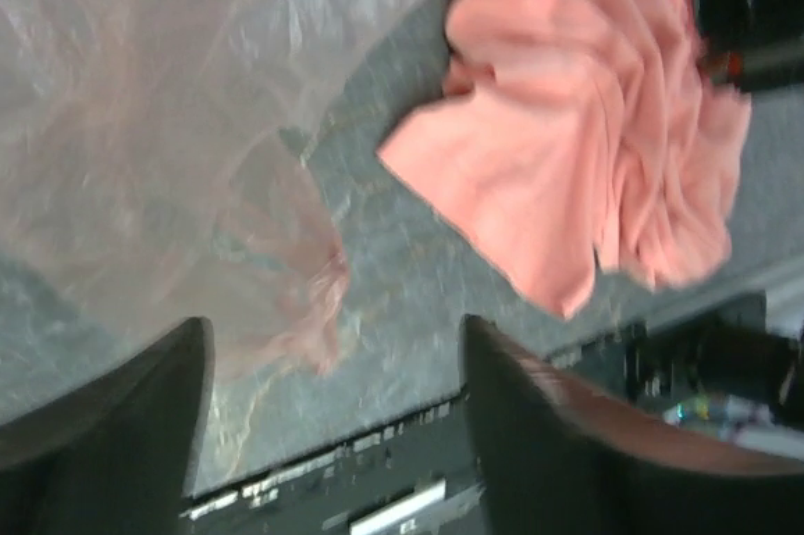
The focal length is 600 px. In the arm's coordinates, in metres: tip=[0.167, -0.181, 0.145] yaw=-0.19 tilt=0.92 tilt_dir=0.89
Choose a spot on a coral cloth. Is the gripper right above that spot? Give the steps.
Coral cloth: at (571, 156)
Where the gripper would land: (171, 269)
Gap right in the image ≈ 0.257 m
Gap up in the image ≈ 0.056 m
Image right, in the arm's axes = (cos(yaw), sin(yaw)) = (cos(-0.19), sin(-0.19)) = (0.982, -0.189)
Image up, in the arm's axes = (-sin(yaw), cos(yaw)) = (0.189, 0.982)
Move = gap right * image right + gap up * image up = 0.257 * (0.982, -0.189) + 0.056 * (0.189, 0.982) = (0.263, 0.006) m
Goal = tip + move = (0.167, -0.181) + (0.263, 0.006) = (0.430, -0.175) m
Distance to move = sqrt(0.263^2 + 0.006^2) = 0.263 m
Lined up (within 0.02 m)? 0.263 >= 0.02, so no
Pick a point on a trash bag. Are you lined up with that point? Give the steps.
Trash bag: at (103, 52)
Where the gripper would land: (171, 269)
Gap right in the image ≈ -0.025 m
Gap up in the image ≈ 0.092 m
Image right, in the arm's axes = (cos(yaw), sin(yaw)) = (cos(-0.19), sin(-0.19)) = (0.982, -0.189)
Image up, in the arm's axes = (-sin(yaw), cos(yaw)) = (0.189, 0.982)
Move = gap right * image right + gap up * image up = -0.025 * (0.982, -0.189) + 0.092 * (0.189, 0.982) = (-0.007, 0.095) m
Goal = tip + move = (0.167, -0.181) + (-0.007, 0.095) = (0.160, -0.086) m
Distance to move = sqrt((-0.007)^2 + 0.095^2) = 0.095 m
Lined up (within 0.02 m)? 0.095 >= 0.02, so no
